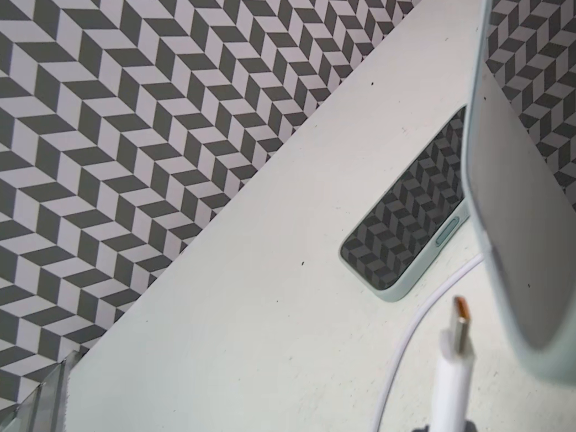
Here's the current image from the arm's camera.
closer one (the point at x=282, y=307, the point at x=178, y=175) - The point at x=282, y=307
the point at x=159, y=87 camera range - 480 millimetres
distance camera to the point at x=134, y=202 - 504 millimetres
sensor-to-point at x=385, y=214 distance - 234 millimetres
3D dist the point at x=178, y=175 to the point at x=385, y=214 - 336 millimetres
farther from lens, the point at x=528, y=405 or the point at x=157, y=263 - The point at x=157, y=263
the point at x=159, y=87 ↔ the point at x=157, y=263 distance - 198 millimetres
